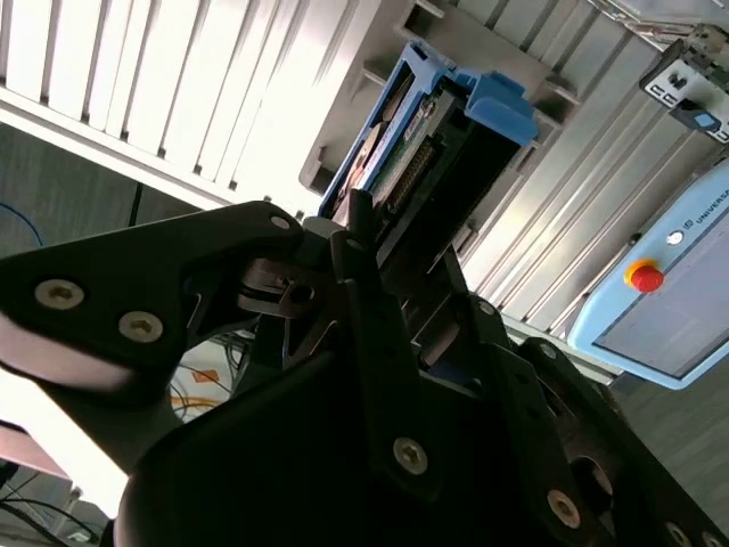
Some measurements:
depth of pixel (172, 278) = 0.081m.
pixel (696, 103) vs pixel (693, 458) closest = Pixel (696, 103).
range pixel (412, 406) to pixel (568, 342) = 0.540m.
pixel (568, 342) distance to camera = 0.553m.
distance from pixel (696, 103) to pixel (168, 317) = 0.388m.
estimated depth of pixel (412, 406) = 0.076m.
